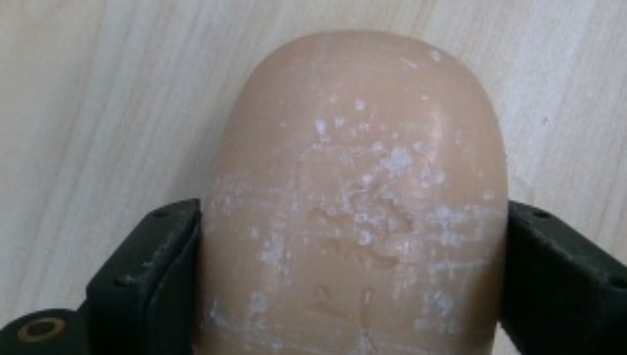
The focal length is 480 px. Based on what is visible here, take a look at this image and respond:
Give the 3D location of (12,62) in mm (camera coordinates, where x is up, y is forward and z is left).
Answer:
(31, 129, 81)

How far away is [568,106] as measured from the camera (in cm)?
13.4

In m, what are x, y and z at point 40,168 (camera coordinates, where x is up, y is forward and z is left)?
(0.002, 0.126, 0.073)

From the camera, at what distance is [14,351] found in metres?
0.059

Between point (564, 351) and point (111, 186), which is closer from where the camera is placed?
point (564, 351)

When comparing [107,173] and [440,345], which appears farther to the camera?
[107,173]

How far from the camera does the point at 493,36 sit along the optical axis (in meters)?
0.135

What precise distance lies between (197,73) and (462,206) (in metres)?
0.083

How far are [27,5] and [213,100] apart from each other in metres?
0.057

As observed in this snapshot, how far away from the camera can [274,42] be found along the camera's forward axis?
132 mm

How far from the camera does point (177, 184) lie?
12.7 centimetres

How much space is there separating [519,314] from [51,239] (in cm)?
11.4

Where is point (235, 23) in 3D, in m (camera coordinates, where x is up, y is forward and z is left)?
(0.042, 0.132, 0.021)

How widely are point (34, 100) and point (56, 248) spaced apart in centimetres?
4.0

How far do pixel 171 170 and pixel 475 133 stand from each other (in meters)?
0.080

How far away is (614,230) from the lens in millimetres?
131

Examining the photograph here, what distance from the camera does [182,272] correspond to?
79 millimetres

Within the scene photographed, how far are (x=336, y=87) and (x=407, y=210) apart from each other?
0.91 inches

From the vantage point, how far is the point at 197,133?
129 millimetres

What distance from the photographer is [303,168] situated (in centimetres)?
7.5

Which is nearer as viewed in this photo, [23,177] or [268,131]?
[268,131]
